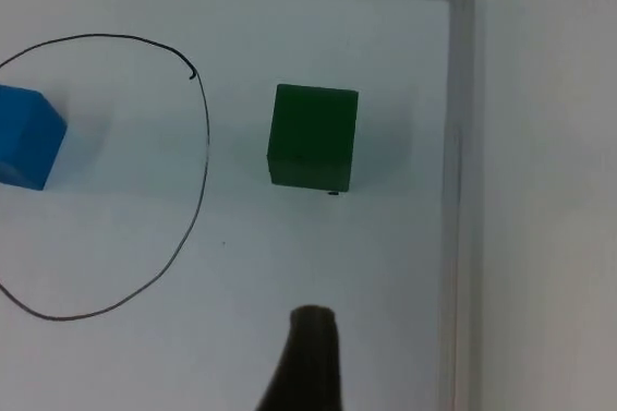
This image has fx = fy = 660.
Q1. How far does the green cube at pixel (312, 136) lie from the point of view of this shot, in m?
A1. ~0.38 metres

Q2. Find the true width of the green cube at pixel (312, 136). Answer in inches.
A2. ~2 inches

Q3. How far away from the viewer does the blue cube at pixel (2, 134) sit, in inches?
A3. ~16 inches

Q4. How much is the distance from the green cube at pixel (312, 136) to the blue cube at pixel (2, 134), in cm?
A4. ~19 centimetres

